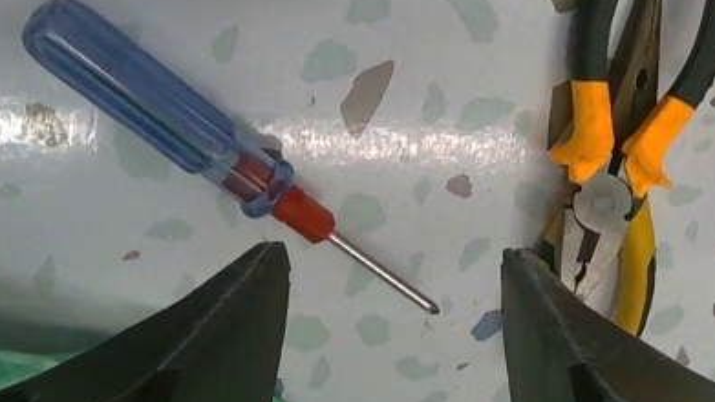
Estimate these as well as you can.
Determine if the end effector, advanced 8.9 centimeters along its pointing direction, would still be short of the pliers. True or false?
Answer: false
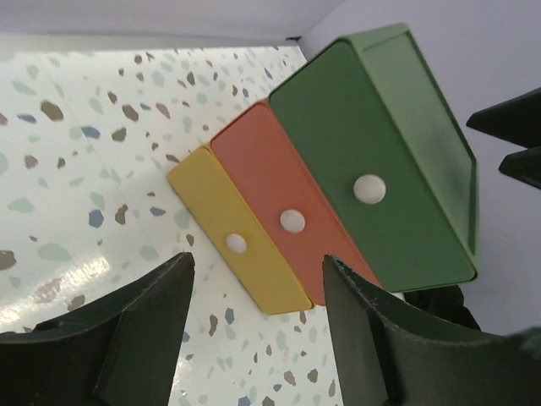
Determine if the end effector, advanced 5.4 centimeters along its pointing direction, would still be short of the white knob at (368, 188). True or false?
Answer: true
